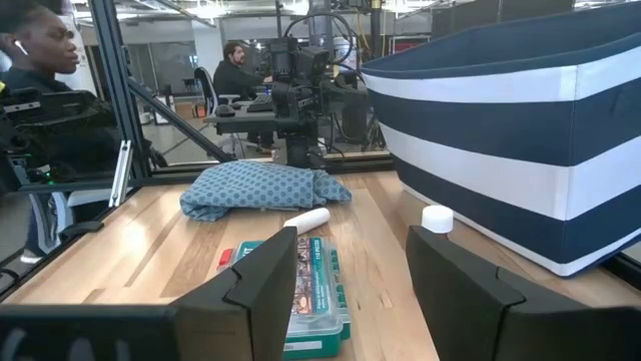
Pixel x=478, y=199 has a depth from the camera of 44.8 centimeters.
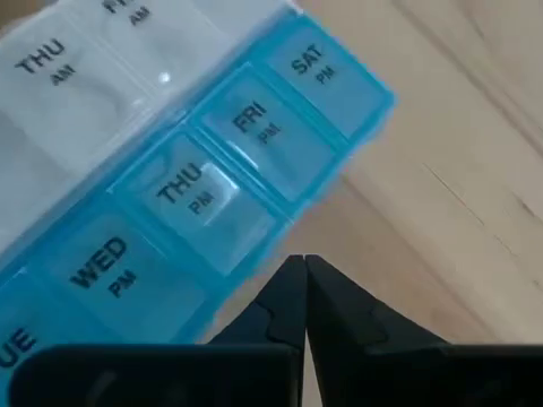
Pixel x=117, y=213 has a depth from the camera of 9.3 centimeters.
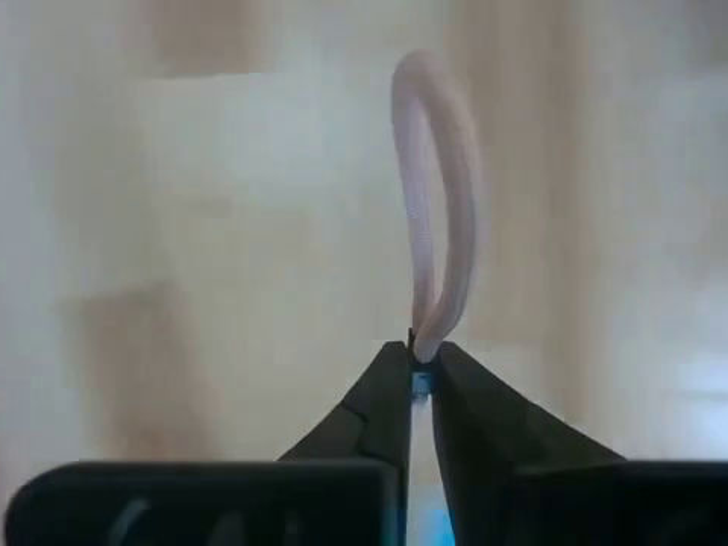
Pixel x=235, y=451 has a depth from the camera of 21.6 centimeters.
